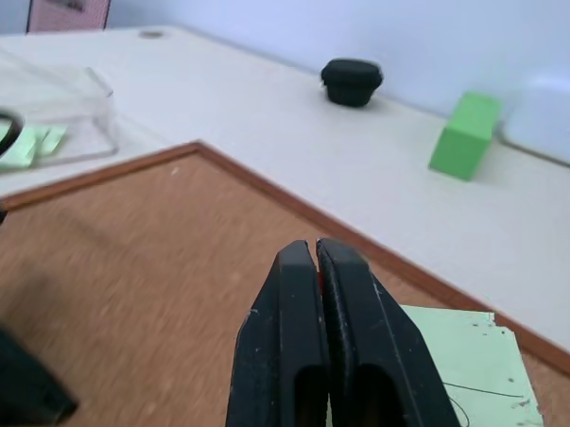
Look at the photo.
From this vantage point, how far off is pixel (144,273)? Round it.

22 cm

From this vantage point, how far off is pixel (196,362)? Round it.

18 cm

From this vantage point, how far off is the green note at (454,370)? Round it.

10 cm

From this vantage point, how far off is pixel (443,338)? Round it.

11 cm

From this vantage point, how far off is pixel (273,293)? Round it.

7 cm

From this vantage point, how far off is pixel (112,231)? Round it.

24 cm

